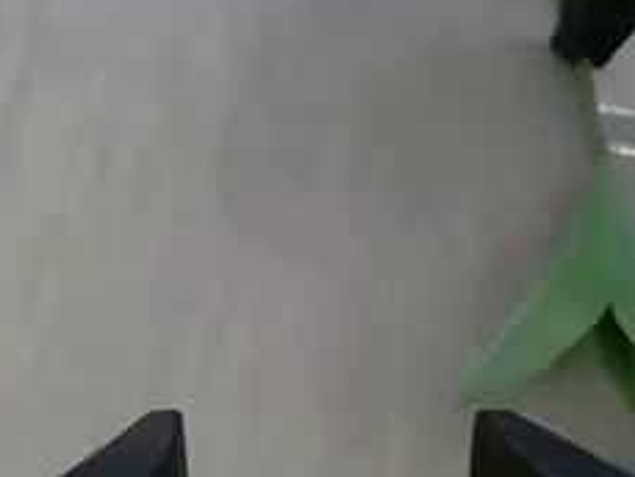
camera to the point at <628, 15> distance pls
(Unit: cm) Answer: 28.9
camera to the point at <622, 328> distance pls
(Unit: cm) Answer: 21.1
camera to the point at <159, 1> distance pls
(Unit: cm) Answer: 24.4
